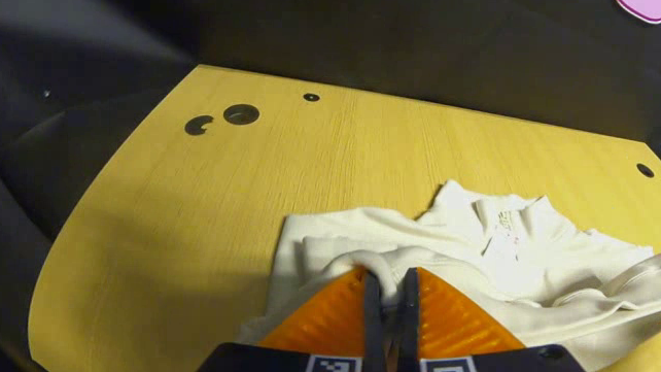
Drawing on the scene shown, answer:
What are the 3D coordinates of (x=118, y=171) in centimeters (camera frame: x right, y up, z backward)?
(-27.2, 0.5, -35.9)

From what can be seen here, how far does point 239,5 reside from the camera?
0.405m

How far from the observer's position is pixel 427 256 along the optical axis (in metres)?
0.166

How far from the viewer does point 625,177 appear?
0.461 meters

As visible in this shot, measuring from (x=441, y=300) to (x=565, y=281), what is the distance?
28.9 centimetres

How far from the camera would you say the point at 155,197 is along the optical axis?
34.6cm

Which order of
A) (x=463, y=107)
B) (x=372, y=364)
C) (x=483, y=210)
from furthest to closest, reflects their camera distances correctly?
(x=463, y=107), (x=483, y=210), (x=372, y=364)

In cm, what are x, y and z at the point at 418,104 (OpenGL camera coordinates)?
(15.5, 16.3, -55.3)

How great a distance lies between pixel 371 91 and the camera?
0.547m

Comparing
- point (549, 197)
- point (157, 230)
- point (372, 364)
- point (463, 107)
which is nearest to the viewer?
point (372, 364)

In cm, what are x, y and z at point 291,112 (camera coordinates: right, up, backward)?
(-6.1, 12.4, -49.3)

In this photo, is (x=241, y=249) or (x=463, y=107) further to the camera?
(x=463, y=107)

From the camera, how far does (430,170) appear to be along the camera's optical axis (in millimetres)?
441

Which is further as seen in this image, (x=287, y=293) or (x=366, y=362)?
(x=287, y=293)

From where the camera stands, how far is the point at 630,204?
16.11 inches

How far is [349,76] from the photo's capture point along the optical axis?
1.715ft

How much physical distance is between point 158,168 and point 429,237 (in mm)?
335

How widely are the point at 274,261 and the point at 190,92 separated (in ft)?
1.177

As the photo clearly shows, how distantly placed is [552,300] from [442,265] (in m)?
0.228

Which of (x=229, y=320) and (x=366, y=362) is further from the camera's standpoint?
(x=229, y=320)

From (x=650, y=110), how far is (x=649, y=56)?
198 mm

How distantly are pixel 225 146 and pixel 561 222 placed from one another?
1.521ft

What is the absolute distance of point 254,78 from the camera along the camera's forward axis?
0.547 metres
